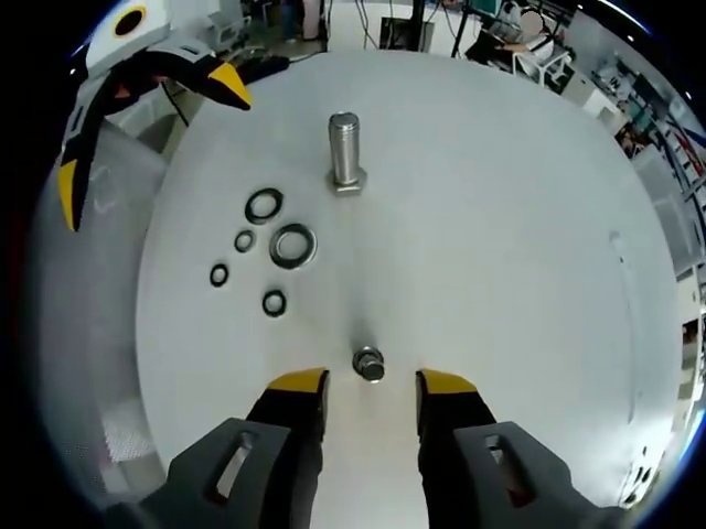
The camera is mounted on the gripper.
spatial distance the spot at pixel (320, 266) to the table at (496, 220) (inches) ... 6
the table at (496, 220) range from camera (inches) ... 7
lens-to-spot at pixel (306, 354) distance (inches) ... 6
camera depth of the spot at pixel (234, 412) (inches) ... 5
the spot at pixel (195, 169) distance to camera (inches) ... 8
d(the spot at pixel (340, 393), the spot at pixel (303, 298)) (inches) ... 3
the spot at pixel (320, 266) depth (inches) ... 6
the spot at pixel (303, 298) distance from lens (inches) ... 6
